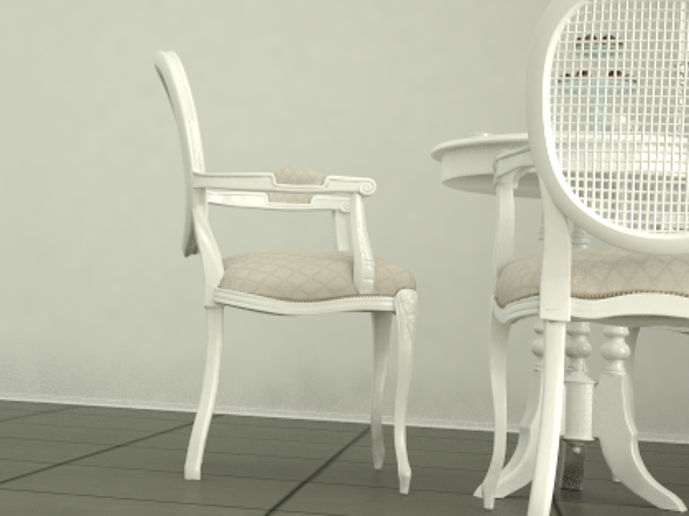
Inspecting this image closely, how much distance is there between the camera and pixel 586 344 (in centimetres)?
365

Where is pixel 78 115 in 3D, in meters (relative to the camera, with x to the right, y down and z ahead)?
(-1.13, -0.61, 6.11)

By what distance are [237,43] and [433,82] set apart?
828mm

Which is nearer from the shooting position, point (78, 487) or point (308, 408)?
point (78, 487)

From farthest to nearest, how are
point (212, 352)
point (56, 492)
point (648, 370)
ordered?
point (648, 370) → point (212, 352) → point (56, 492)

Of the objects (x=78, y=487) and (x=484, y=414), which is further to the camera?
(x=484, y=414)

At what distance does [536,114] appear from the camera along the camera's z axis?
2717mm

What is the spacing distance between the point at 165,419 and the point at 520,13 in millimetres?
2171

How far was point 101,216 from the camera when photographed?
608 centimetres

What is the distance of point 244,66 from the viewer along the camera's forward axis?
605cm

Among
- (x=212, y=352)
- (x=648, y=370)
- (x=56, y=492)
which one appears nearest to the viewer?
(x=56, y=492)

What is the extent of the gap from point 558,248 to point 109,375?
142 inches

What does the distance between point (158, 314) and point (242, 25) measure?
126 centimetres

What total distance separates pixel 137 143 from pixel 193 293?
679mm

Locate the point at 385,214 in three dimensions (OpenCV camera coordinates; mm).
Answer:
(164, -178, 5972)

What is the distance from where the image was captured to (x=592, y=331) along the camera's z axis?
19.3 ft

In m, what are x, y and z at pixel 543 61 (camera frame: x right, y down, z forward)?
(0.36, -0.36, 2.70)

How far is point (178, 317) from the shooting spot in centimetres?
603

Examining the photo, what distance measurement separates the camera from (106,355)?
19.8 ft

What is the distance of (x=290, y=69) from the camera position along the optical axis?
19.8 feet

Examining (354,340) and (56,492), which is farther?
(354,340)

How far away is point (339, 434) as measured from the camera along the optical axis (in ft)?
17.0

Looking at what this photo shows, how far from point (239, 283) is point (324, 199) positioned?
23.1 inches
